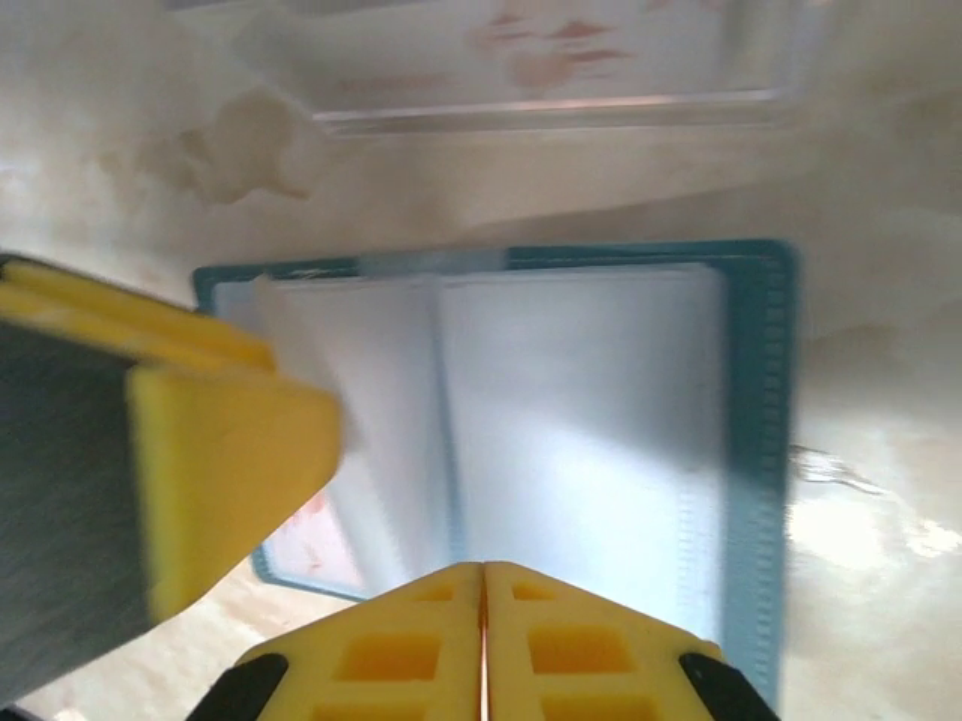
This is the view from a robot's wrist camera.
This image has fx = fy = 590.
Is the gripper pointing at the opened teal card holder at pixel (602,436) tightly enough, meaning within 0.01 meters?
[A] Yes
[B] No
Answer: B
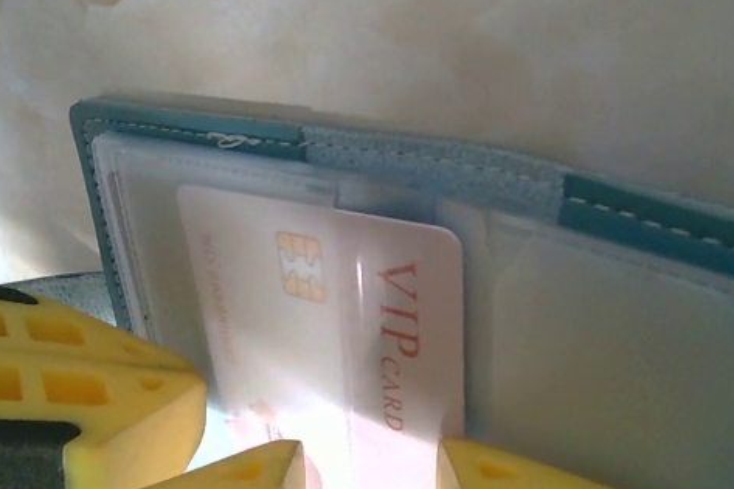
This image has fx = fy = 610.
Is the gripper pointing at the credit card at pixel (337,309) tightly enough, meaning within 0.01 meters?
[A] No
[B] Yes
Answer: A
